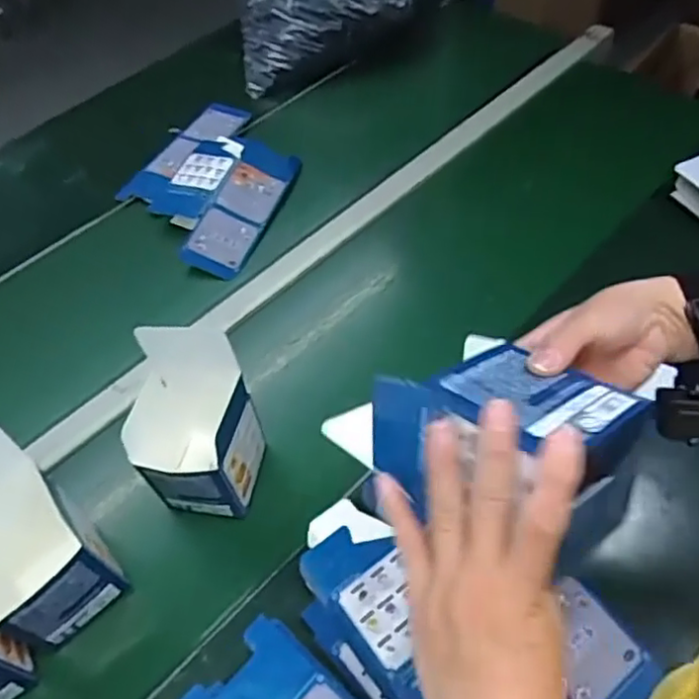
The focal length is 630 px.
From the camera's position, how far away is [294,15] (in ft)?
3.057

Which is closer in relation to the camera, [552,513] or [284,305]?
[552,513]

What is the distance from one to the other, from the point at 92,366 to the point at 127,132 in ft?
1.362

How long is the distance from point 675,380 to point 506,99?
694 millimetres

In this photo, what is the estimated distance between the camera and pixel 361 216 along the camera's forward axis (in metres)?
0.823

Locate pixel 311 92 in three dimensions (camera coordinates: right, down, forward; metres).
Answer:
(-0.062, -0.417, 0.999)

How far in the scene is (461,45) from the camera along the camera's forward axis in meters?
1.086

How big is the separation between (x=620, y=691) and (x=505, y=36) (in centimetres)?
104.7

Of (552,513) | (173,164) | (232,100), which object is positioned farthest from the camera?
(232,100)

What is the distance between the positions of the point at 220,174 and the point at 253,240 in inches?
4.36

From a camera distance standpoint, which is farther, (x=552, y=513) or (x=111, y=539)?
(x=111, y=539)

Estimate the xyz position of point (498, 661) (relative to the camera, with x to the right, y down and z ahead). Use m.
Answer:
(0.065, 0.137, 0.286)

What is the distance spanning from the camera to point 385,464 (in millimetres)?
394

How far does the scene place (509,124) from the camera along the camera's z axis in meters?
0.918

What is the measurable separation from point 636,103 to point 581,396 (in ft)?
2.578

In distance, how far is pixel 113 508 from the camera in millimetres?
617

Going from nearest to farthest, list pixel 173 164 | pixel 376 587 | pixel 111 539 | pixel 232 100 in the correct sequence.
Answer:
1. pixel 376 587
2. pixel 111 539
3. pixel 173 164
4. pixel 232 100

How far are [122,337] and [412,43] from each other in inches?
26.46

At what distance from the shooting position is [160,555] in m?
0.626

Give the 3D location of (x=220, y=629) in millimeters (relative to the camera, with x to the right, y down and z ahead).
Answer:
(-108, 231, 531)

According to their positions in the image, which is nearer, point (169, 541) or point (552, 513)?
point (552, 513)

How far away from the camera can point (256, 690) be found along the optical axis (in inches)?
16.94

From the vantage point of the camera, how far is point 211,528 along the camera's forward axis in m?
0.656
